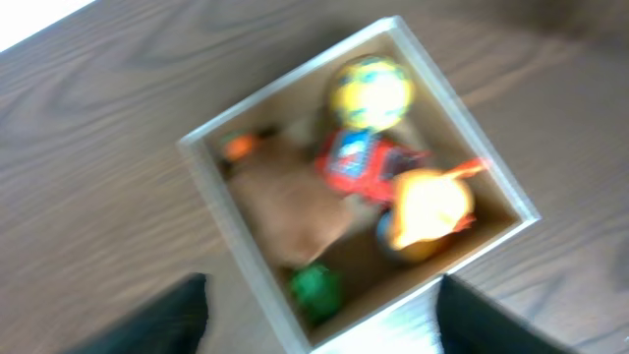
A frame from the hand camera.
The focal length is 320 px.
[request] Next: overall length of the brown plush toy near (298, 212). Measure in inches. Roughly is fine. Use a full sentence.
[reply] The longest measurement of the brown plush toy near (298, 212) is around 5 inches.
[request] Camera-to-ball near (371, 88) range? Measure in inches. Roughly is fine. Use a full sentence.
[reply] Along the camera's viewing axis, the ball near (371, 88) is 10 inches out.
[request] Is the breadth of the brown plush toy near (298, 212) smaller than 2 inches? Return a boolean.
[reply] false
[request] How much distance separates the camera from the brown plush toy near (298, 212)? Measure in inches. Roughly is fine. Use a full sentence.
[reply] The brown plush toy near (298, 212) sits 9 inches from the camera.
